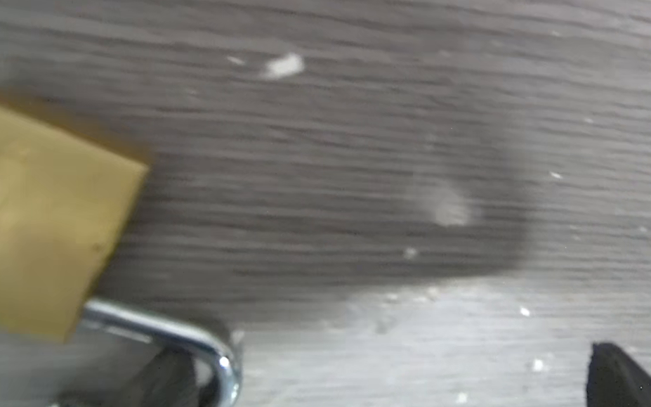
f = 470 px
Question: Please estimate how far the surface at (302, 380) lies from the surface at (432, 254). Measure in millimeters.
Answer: Roughly 39 millimeters

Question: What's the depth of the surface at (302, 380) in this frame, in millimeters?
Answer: Roughly 116 millimeters

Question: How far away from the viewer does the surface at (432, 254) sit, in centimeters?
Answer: Roughly 10.7 centimeters

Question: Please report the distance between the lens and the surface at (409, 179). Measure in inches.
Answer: Roughly 3.9 inches

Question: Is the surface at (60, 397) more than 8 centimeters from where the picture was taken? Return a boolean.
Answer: True

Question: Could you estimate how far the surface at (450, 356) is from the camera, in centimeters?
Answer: Roughly 12.0 centimeters

